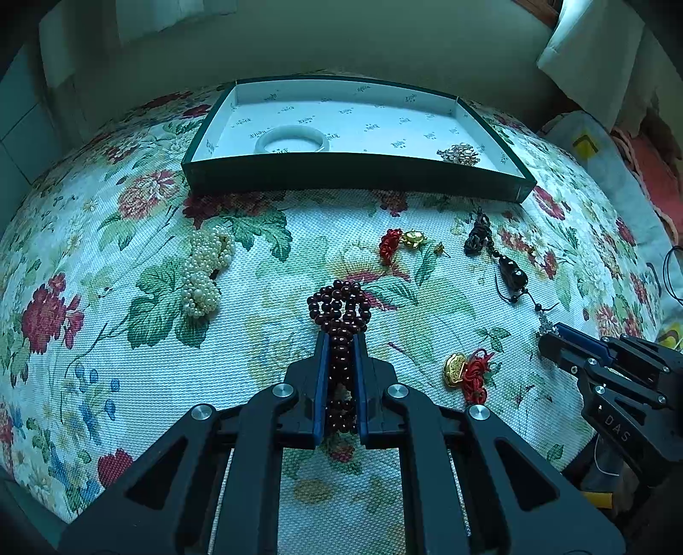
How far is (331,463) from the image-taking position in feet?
0.348

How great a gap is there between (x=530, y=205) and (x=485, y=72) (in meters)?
0.524

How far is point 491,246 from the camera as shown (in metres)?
0.188

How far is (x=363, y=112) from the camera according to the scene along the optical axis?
0.941ft

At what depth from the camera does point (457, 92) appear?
0.506 m

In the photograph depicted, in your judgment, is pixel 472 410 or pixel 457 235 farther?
pixel 457 235

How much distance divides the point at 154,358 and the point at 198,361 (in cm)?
3.1

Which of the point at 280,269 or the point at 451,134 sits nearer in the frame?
the point at 280,269

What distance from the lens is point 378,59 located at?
0.429 m

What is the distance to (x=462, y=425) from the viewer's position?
0.065 m

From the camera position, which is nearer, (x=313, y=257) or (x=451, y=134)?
(x=313, y=257)

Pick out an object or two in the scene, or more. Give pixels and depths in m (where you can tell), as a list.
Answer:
- floral bench [128,385]: 0.107 m
- dark bead strand [340,308]

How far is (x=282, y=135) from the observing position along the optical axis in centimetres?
23.3

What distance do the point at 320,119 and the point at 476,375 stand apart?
11.44 inches

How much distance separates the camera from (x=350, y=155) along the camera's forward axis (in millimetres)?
172

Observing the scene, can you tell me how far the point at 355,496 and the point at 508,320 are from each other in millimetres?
151

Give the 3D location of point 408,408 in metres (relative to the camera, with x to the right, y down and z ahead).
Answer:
(0.020, 0.039, 0.069)

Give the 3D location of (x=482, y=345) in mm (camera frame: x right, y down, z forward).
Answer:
(90, 45, 147)
